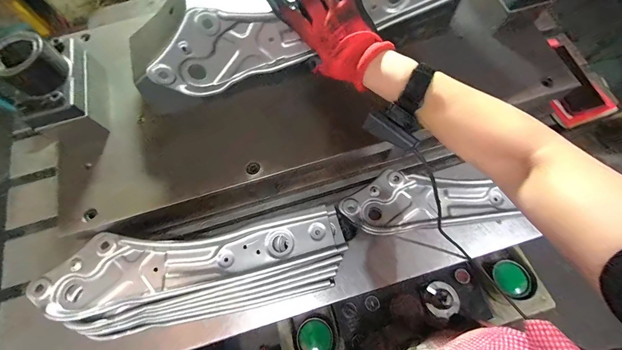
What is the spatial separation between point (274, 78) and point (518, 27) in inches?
16.32

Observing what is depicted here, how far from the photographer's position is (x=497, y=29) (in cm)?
48.4

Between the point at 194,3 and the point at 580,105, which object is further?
the point at 194,3

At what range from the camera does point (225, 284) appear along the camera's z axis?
1.381ft

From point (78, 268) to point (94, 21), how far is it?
553mm

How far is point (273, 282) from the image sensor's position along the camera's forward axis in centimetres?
44.3

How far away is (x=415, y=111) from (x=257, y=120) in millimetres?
289

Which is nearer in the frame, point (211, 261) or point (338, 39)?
point (338, 39)

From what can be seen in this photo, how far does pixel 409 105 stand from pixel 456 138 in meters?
0.06

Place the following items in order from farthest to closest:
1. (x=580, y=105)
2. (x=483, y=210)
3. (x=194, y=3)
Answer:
(x=194, y=3) → (x=580, y=105) → (x=483, y=210)

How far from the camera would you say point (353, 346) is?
557 millimetres

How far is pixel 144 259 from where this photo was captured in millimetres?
421

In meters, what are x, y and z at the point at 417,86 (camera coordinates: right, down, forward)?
(0.121, -0.101, 0.319)

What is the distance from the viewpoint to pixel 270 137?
0.53 m

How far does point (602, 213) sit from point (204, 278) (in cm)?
44.8

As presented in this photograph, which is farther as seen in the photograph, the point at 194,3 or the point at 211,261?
the point at 194,3

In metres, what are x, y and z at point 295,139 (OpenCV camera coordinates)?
(-0.030, -0.067, 0.529)

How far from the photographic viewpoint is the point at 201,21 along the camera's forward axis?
35.4 centimetres

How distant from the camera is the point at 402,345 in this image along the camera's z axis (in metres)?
0.56

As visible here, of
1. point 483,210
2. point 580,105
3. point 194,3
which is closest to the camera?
point 483,210

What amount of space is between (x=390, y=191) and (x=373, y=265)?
13.8 cm

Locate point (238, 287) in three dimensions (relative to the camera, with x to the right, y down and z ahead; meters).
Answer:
(-0.111, 0.173, 0.429)

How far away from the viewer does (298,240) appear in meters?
0.43
